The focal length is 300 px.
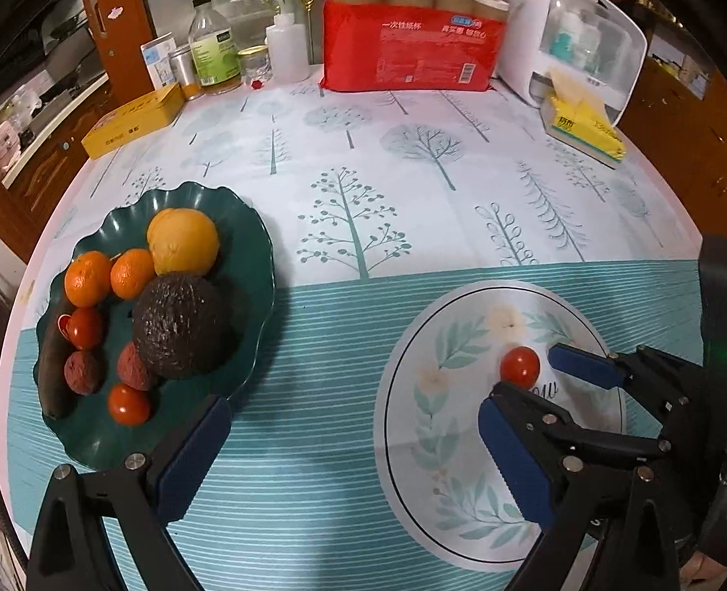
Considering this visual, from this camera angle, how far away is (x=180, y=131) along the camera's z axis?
0.332 meters

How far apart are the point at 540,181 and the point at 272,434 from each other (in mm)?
351

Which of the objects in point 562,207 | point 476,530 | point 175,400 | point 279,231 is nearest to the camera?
point 476,530

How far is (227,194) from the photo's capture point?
21.5cm

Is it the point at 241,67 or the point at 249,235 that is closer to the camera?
the point at 249,235

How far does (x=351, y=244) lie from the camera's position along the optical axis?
0.735 ft

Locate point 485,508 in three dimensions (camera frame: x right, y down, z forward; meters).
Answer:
(0.074, 0.123, 0.135)

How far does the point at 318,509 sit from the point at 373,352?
100 mm

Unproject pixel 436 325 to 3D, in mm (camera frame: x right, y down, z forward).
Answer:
(48, 19, 193)

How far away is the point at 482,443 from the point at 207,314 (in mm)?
172

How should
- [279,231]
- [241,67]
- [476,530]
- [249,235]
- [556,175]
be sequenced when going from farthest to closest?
[241,67] → [556,175] → [279,231] → [249,235] → [476,530]

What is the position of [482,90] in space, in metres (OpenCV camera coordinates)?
(0.205, -0.351, 0.401)

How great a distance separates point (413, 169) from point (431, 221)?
70 mm

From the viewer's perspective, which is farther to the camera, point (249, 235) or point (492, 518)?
point (249, 235)

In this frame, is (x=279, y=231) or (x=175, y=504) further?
(x=279, y=231)

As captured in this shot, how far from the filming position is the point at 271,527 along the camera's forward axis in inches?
5.03

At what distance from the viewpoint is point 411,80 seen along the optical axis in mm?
364

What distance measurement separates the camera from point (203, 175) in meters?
0.270

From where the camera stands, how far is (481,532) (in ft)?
0.418

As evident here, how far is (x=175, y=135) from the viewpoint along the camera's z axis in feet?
1.072

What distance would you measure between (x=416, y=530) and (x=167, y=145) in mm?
486

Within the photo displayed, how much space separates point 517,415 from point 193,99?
2.013 feet

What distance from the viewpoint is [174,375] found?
132mm
